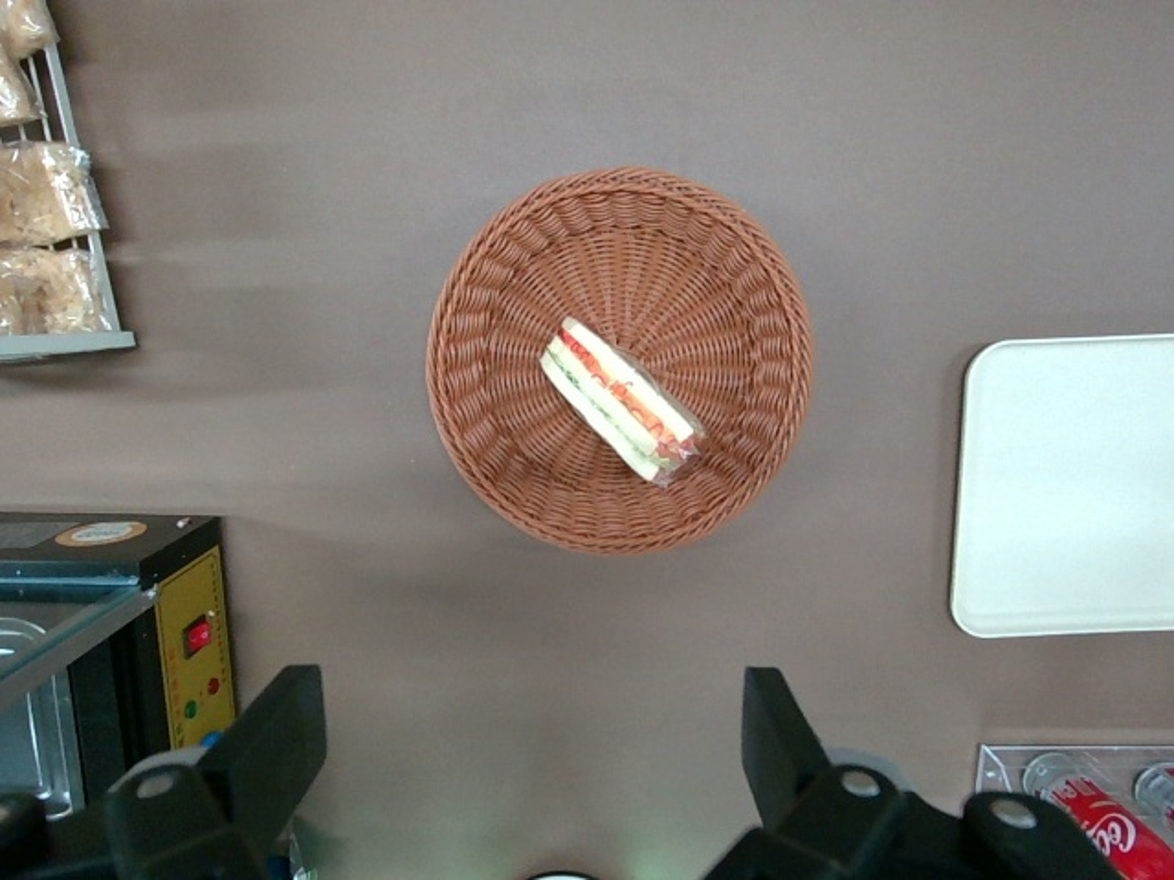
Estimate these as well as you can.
What is the distance between the camera and the basket?
=> approximately 58.1cm
check: width of the basket < 70cm?
=> yes
